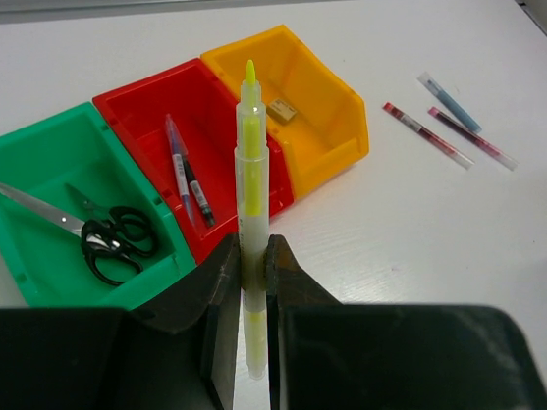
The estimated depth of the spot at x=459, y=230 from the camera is 455 mm.
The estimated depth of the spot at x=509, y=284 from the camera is 434 mm.
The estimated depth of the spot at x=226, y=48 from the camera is 406 mm.
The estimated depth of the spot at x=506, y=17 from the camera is 702 mm.
